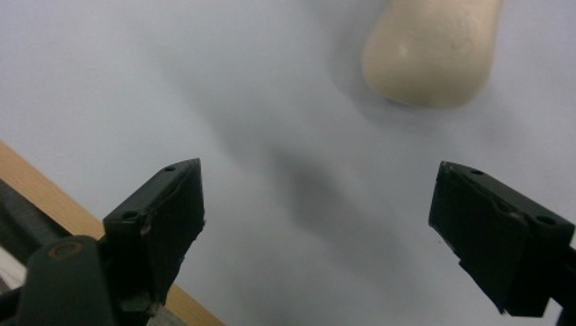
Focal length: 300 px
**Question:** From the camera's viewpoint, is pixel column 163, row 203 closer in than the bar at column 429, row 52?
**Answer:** Yes.

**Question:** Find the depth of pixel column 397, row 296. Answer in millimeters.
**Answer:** Its depth is about 166 millimeters.

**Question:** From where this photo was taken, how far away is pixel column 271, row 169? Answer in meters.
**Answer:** About 0.147 meters from the camera.

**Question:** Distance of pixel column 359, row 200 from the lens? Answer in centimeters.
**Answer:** About 15.2 centimeters from the camera.

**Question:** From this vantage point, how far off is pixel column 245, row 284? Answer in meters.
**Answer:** It's roughly 0.161 meters from the lens.

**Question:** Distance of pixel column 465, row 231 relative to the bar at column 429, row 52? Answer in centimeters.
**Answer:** Roughly 6.4 centimeters in a straight line.

